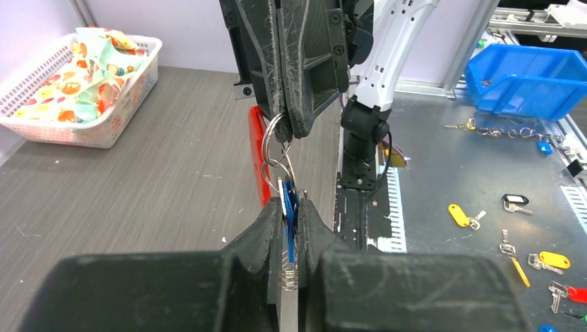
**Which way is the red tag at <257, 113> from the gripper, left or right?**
left

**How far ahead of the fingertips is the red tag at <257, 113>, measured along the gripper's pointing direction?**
about 6.4 cm

